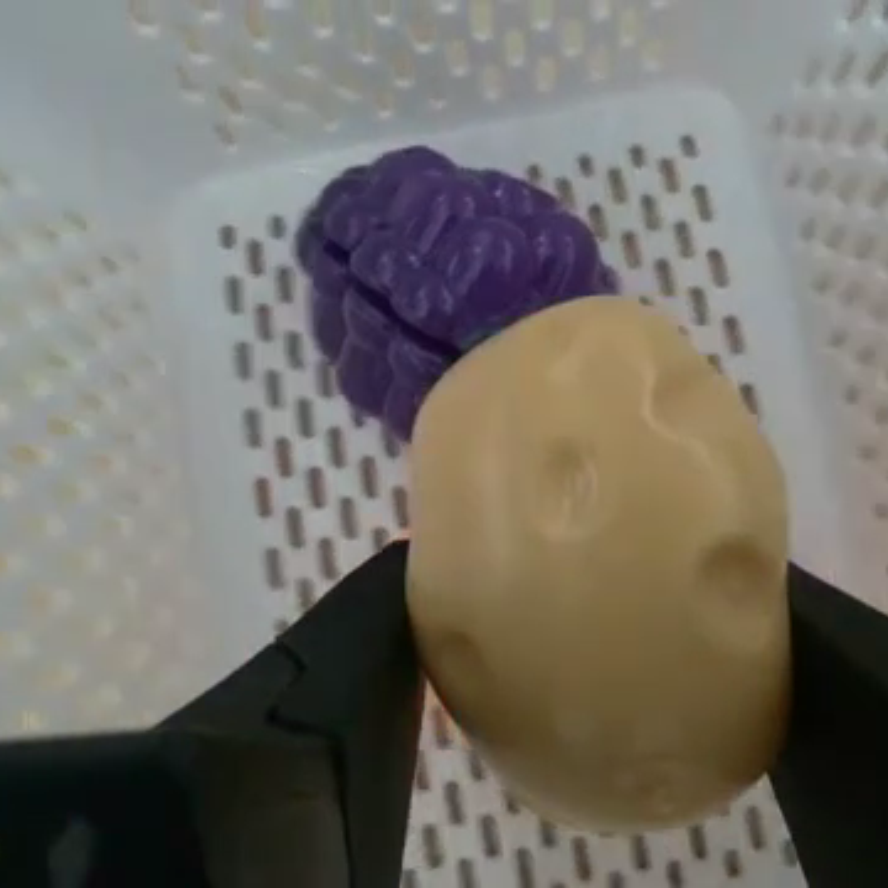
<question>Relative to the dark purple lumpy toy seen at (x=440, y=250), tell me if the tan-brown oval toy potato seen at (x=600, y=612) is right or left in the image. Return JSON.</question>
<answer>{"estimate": "right"}</answer>
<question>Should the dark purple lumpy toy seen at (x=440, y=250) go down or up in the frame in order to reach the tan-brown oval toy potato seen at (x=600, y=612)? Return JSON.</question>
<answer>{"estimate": "down"}</answer>
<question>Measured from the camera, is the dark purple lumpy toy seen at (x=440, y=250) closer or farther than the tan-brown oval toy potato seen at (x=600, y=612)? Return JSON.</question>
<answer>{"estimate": "farther"}</answer>
